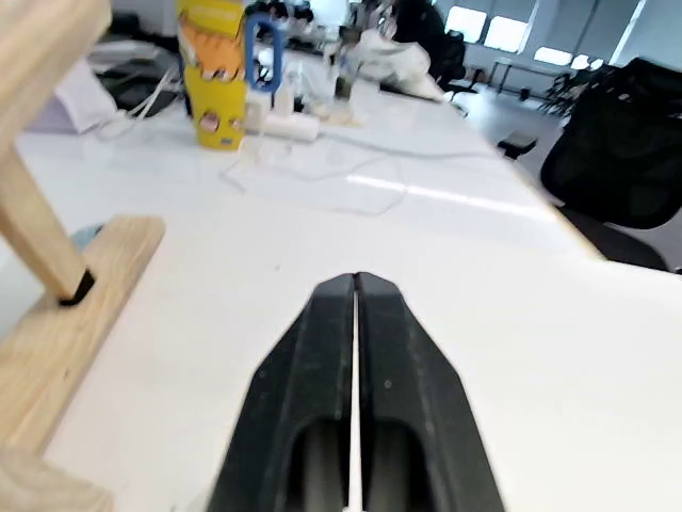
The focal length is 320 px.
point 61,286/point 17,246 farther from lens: point 61,286
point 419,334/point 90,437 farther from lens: point 90,437
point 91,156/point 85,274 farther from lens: point 91,156
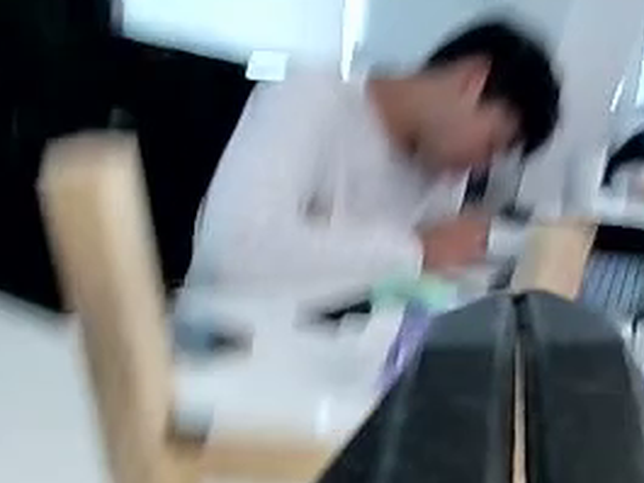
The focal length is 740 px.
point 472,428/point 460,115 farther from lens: point 460,115
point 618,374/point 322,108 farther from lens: point 322,108
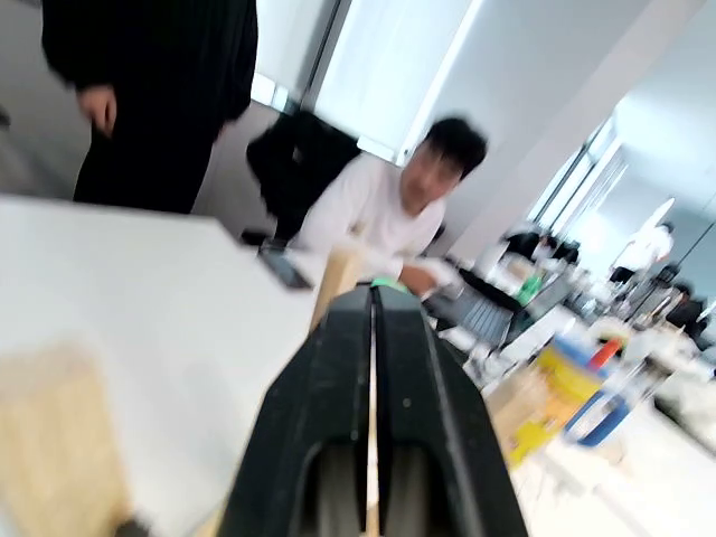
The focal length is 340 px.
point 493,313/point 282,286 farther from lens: point 493,313
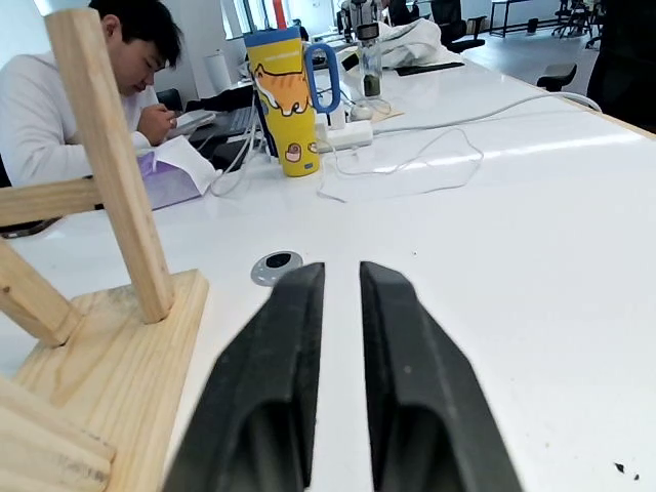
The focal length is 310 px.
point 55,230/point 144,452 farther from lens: point 55,230
